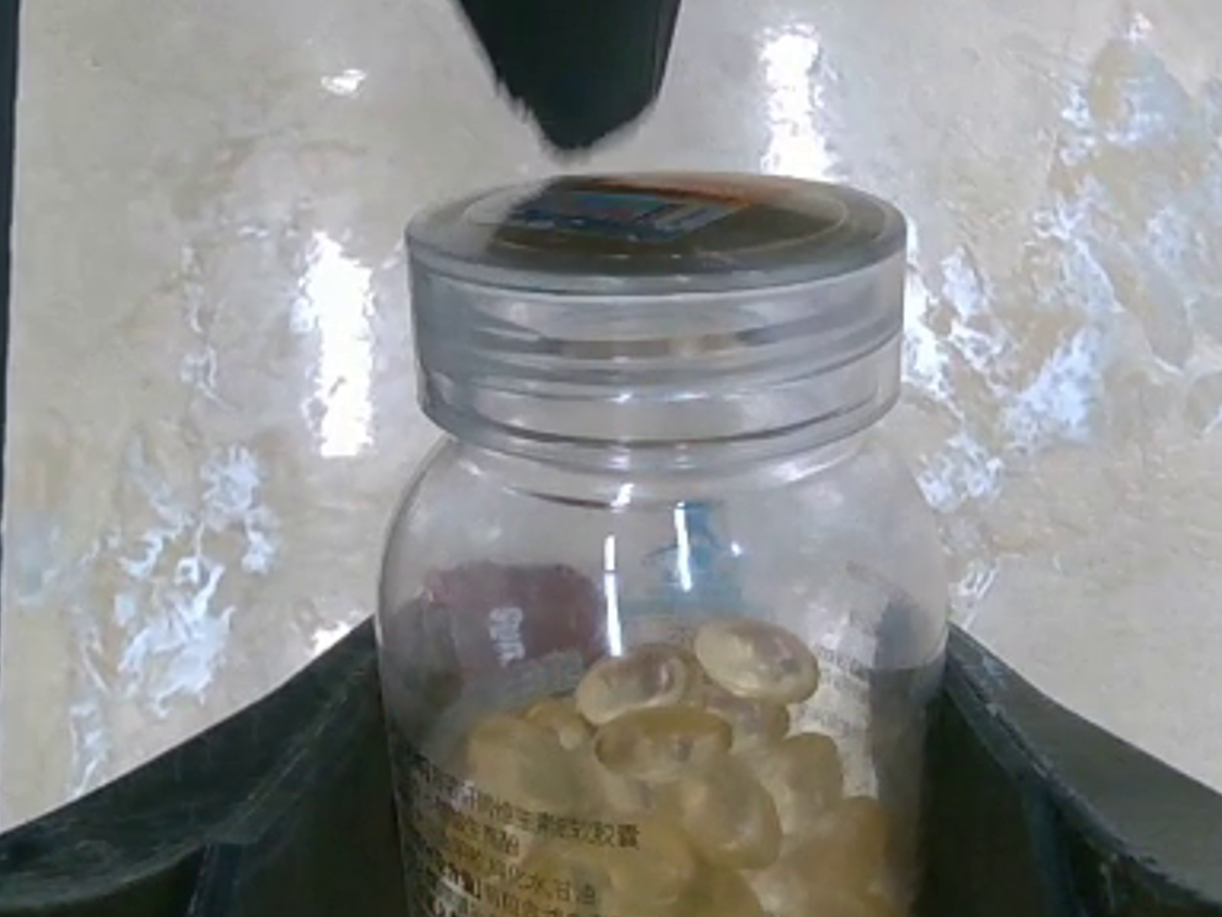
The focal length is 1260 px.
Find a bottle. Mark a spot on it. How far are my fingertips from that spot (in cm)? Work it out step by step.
Where the fingertips would meet: pixel (669, 626), depth ≈ 14.9 cm
Bottle: pixel (666, 568), depth ≈ 9.3 cm
Ahead = object depth − fingertip depth = 9.3 − 14.9 = -5.6 cm
Right of the fingertips ≈ 0.0 cm
Down from the fingertips ≈ -1.1 cm
Total distance = √(ahead² + right² + down²) = √((-5.6)² + 0.0² + (-1.1)²) = 5.7 cm
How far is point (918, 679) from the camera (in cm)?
10.8
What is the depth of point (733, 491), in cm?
9.1
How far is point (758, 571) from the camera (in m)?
0.094
